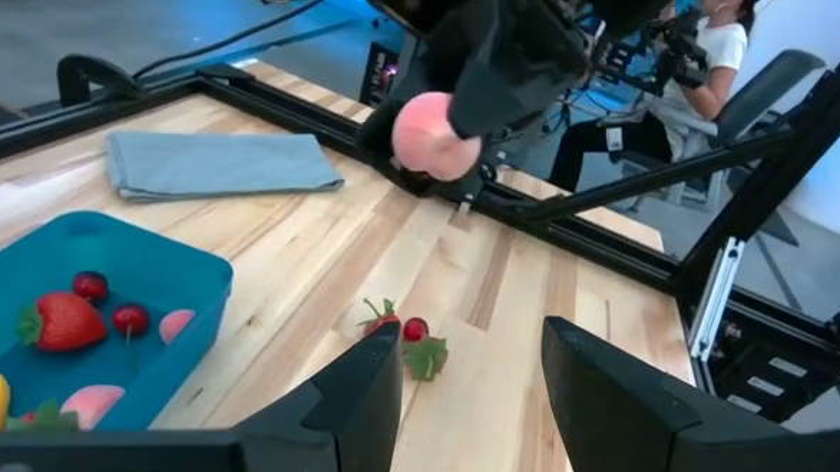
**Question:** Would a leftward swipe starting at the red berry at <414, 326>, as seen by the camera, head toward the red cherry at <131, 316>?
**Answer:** Yes.

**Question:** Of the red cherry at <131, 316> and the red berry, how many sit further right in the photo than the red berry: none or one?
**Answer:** None.

